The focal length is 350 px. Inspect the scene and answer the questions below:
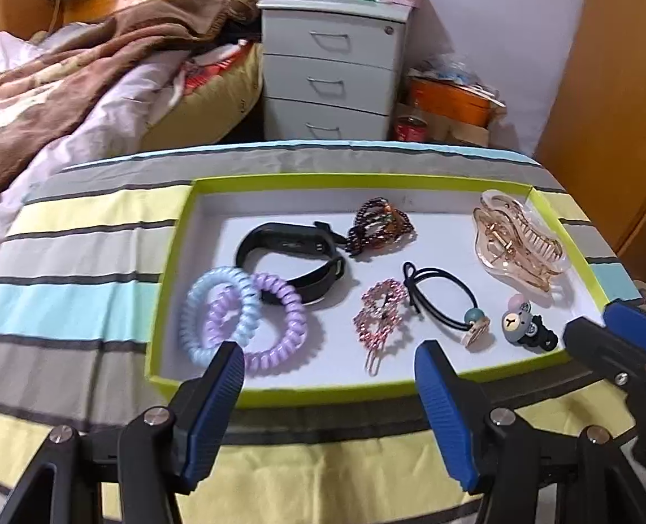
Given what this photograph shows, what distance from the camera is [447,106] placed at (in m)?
1.019

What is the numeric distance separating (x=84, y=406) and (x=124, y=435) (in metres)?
0.118

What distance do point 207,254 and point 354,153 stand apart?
174mm

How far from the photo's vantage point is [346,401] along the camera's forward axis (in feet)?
0.509

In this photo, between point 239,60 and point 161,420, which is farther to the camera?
point 239,60

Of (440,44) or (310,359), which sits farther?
(440,44)

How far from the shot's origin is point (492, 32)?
3.140 ft

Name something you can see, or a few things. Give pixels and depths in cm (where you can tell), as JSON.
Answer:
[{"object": "tray", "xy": [333, 392], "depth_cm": 14.1}, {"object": "pink sparkly hair clip", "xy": [378, 315], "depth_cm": 19.4}, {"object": "black wristband", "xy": [299, 259], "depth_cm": 22.3}, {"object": "striped desk", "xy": [68, 304], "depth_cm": 18.6}, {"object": "bead bracelet", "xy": [381, 228]}]

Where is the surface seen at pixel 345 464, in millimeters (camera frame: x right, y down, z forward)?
(10, 95, 143)

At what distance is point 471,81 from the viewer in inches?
41.83

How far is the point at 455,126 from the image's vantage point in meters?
1.038

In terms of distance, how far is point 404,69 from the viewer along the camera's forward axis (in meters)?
1.101

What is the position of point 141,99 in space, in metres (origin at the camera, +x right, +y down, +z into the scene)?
(-0.355, -0.315, 0.556)

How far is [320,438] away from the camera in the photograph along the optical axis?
151mm

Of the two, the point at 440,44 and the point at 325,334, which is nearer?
the point at 325,334

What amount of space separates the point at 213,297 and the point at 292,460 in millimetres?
103

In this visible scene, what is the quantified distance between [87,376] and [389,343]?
6.86 inches

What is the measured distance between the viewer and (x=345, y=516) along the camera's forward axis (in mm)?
126
